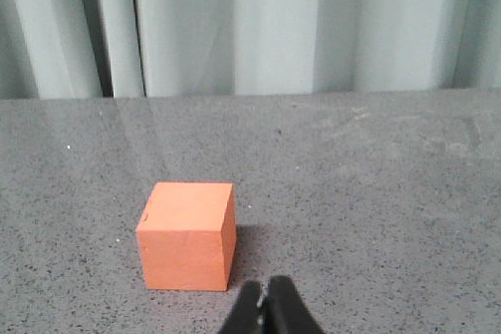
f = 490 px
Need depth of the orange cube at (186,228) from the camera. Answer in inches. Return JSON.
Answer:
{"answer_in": 13.4}
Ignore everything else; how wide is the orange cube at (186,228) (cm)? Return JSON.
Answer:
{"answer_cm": 7.7}
